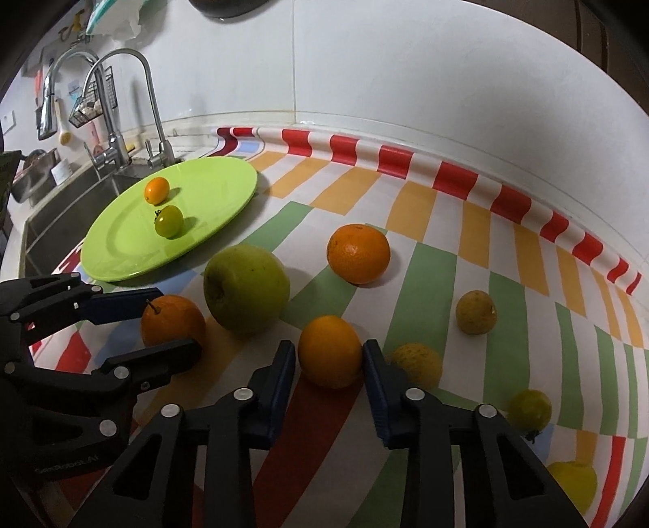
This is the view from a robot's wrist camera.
Query: the camera and the surface at (320, 434) less than 0.061 m apart?
Options: No | Yes
Result: No
Query: From this vantage point, how far off is the surface at (322, 280)?
Options: 0.171 m | 0.264 m
Result: 0.171 m
Query: Not the pixel distance, the real one: how far is the surface at (417, 432) from the surface at (322, 280)?
Options: 0.071 m | 0.212 m | 0.368 m | 0.122 m
Result: 0.122 m
